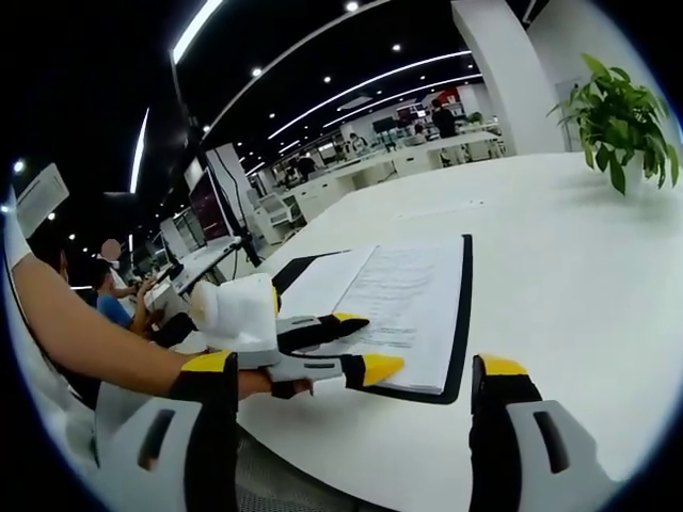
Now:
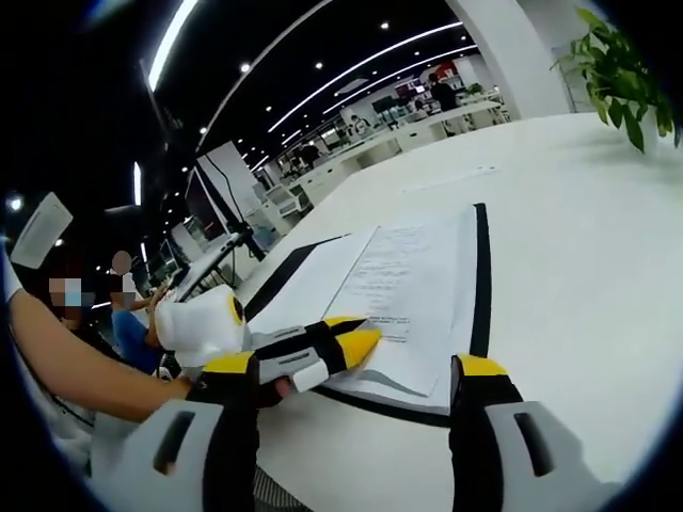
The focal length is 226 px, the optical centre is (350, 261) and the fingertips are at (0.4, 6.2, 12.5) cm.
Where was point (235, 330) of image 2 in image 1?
[274, 319]
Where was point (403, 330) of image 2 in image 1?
[400, 337]
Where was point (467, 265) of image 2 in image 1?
[453, 286]
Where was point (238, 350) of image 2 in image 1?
[275, 340]
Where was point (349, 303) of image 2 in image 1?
[352, 308]
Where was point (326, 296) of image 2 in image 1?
[329, 302]
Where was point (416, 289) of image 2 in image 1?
[410, 302]
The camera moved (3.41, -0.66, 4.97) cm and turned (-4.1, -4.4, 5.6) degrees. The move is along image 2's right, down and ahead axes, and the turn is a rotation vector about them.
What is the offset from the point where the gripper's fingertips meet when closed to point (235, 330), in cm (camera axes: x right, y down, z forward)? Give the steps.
In image 1: (274, 319)
Lens distortion: too large to triangulate
Depth ≈ 15.3 cm
Right of the camera ≈ -8.9 cm
Down from the camera ≈ 5.3 cm
Offset = (right, down, depth) − fingertips = (-8.9, 5.3, 15.3) − (0.4, 6.2, 12.5) = (-9.3, -0.9, 2.8) cm
Between the fingers? no
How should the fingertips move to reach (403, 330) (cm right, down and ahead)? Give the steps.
In image 1: (400, 337)
Lens distortion: small
With the camera's turn undone = (400, 337) rotated by (4.1, 4.4, -5.6) degrees = (424, 315)
Disparity in x = 424 − 403 = 21 px
Pixels from centre = 424 − 350 = 74 px
Depth = (focal length × move right − pixels from centre × move ahead) / disparity = (226 × 3.41 − 74 × 4.97) / 21 = (770.66 − 367.78) / 21 = 402.88 / 21 = 19.2 cm
Right of the camera ≈ 4.8 cm
Down from the camera ≈ 6.2 cm
Offset = (right, down, depth) − fingertips = (4.8, 6.2, 19.2) − (0.4, 6.2, 12.5) = (4.4, 0.0, 6.7) cm
Between the fingers? no
